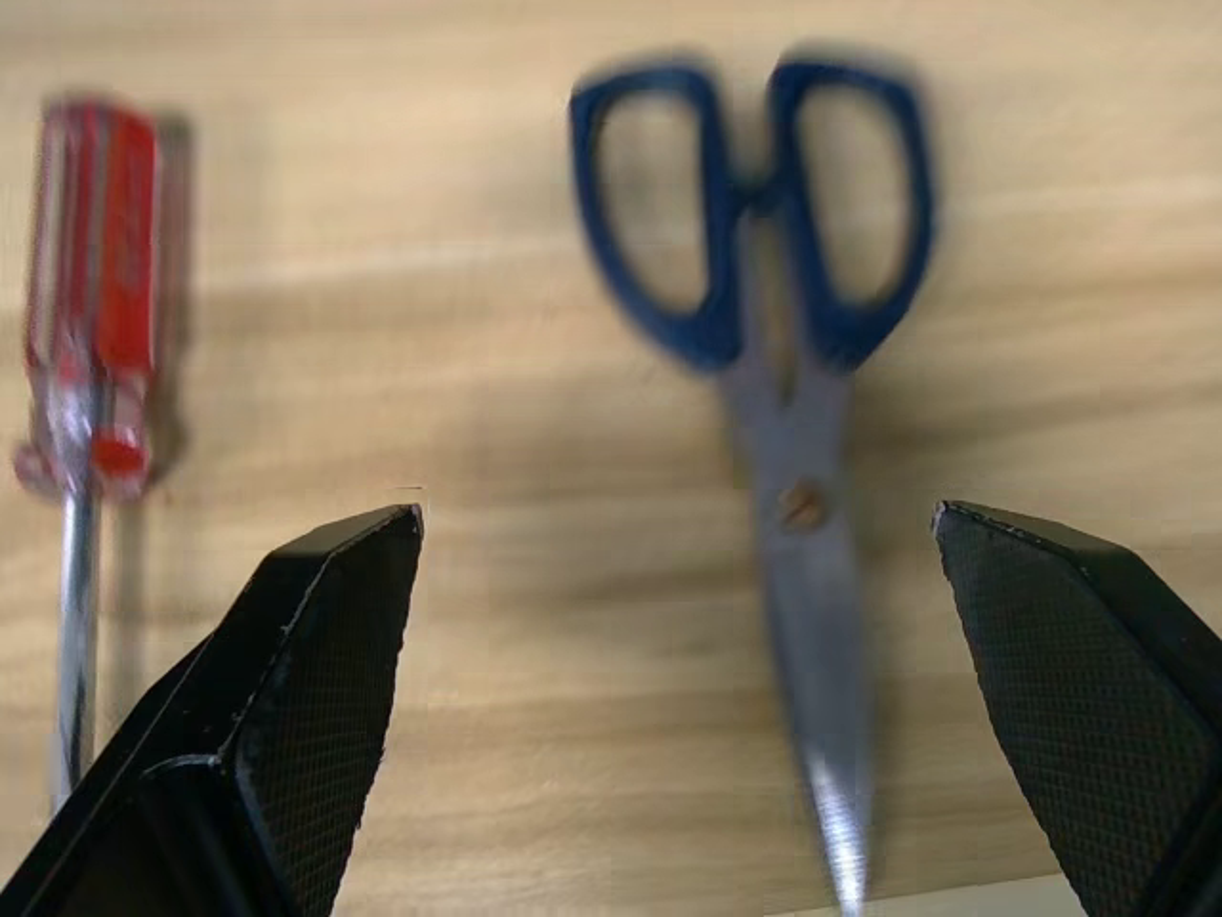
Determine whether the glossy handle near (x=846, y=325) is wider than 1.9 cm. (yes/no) Yes
